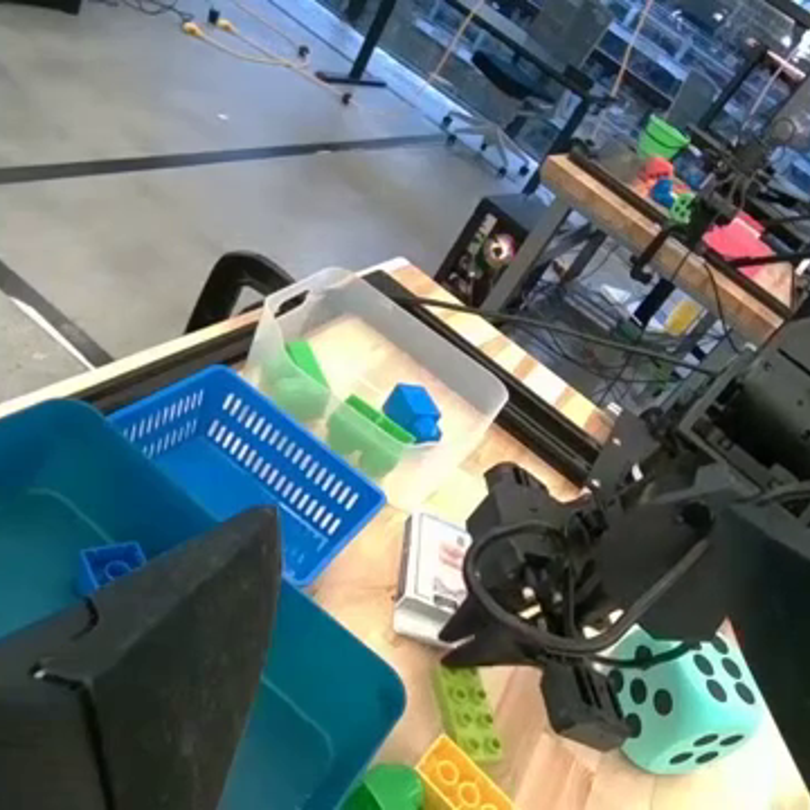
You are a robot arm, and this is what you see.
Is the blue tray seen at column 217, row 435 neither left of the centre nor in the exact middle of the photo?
No
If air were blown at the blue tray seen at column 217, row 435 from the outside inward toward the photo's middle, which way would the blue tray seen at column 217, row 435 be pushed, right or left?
Right
